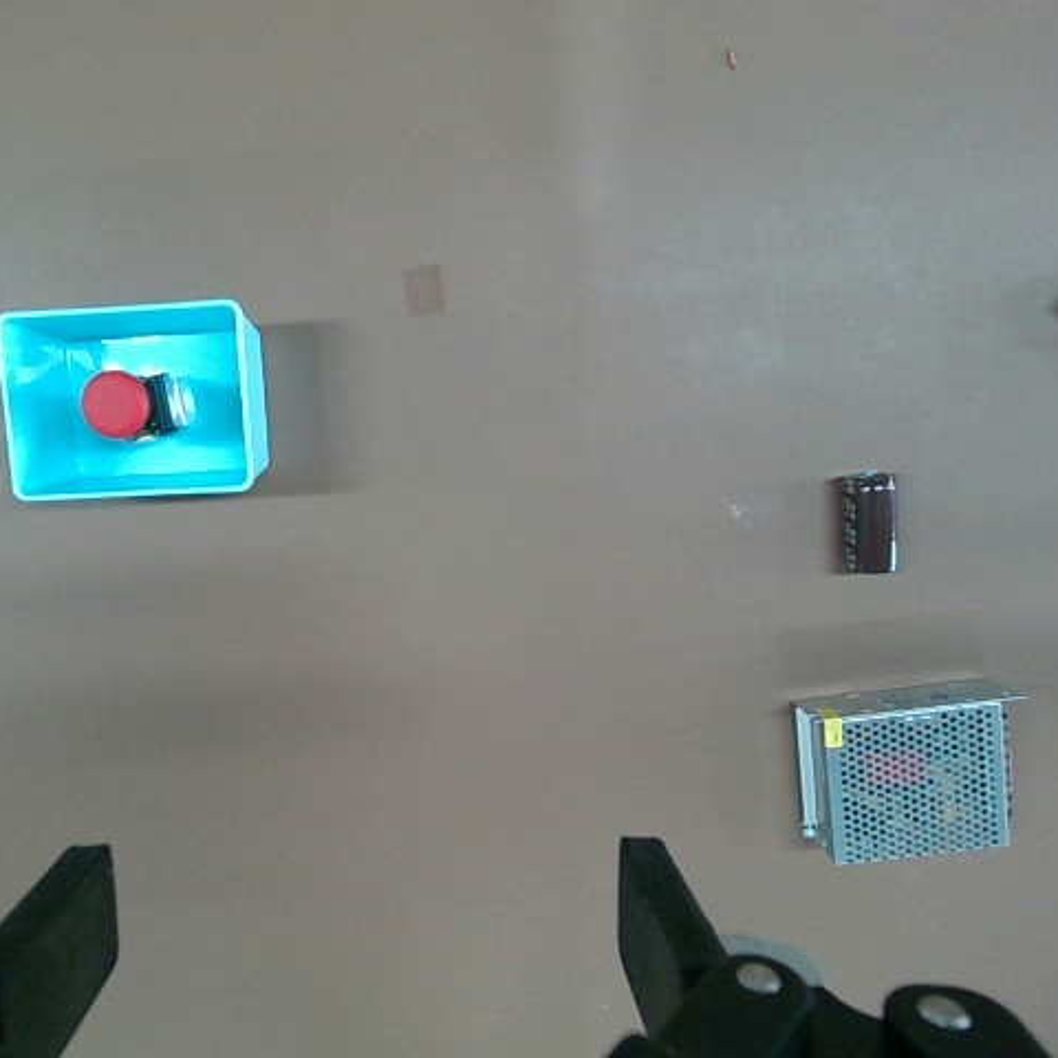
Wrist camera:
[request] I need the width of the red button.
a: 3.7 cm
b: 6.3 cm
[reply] a
